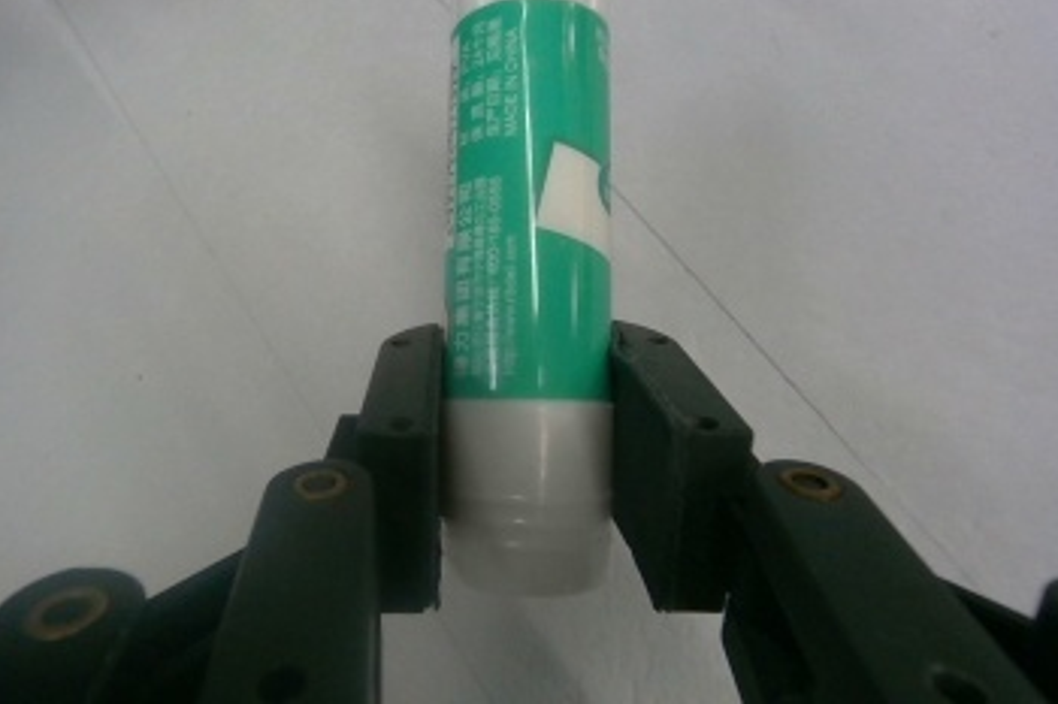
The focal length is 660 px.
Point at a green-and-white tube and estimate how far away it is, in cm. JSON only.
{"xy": [530, 403], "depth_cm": 7.5}
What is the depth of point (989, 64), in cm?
14.6
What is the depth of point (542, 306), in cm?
7.6
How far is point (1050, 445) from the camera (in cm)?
12.8
